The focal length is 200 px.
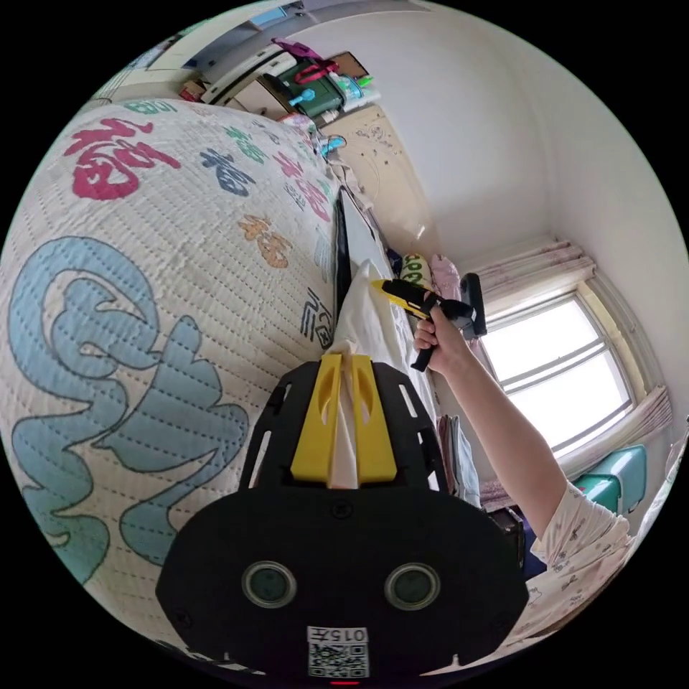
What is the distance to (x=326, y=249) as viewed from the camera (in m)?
0.57

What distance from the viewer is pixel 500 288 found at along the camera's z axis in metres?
2.73

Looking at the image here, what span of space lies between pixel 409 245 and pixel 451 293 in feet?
4.92

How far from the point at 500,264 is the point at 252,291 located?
4.23m

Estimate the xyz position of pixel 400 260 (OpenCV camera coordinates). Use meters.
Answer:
(0.851, -1.462, 2.979)

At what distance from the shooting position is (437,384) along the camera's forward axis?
286.1 centimetres

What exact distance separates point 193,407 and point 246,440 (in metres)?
0.06

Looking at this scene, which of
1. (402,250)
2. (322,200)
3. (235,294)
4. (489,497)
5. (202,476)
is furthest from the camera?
(402,250)

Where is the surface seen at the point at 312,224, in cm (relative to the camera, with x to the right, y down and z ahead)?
(-10.5, -38.5, 53.3)

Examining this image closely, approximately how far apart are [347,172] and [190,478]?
2818mm

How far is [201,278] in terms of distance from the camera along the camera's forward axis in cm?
18.2

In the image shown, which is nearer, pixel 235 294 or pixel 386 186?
pixel 235 294

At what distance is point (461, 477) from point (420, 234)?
141.75 inches

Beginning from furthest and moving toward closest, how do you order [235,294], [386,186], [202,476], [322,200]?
[386,186]
[322,200]
[235,294]
[202,476]

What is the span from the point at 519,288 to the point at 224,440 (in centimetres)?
393.9

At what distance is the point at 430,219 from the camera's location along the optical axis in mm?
2852

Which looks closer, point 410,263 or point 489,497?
point 489,497

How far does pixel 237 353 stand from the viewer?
206mm

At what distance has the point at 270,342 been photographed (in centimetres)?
25.6

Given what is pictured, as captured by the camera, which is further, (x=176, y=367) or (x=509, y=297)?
(x=509, y=297)

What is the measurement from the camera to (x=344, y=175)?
183.2cm

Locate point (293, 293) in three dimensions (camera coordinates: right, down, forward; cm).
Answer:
(-9.3, -10.0, 33.1)

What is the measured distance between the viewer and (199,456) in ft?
0.43
